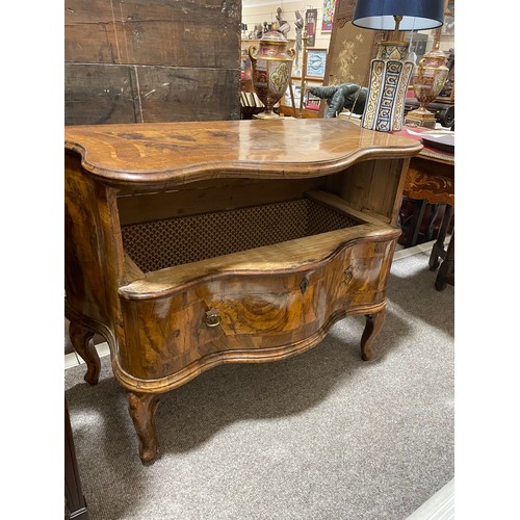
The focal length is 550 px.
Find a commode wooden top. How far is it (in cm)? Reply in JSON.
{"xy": [227, 149], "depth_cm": 163.7}
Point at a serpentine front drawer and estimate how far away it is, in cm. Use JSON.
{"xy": [252, 304], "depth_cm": 173.5}
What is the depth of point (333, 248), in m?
1.846
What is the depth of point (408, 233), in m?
3.697
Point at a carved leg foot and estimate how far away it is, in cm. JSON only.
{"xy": [145, 422], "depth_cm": 175.8}
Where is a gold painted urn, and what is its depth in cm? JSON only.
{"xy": [427, 85], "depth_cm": 290.7}
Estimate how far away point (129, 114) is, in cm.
219.2
